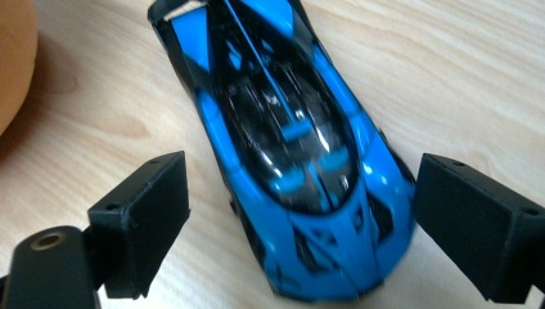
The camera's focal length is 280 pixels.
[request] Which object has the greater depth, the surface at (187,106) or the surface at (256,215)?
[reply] surface at (187,106)
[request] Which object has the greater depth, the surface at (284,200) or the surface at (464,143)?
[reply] surface at (464,143)
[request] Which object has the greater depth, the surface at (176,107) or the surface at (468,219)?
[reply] surface at (176,107)
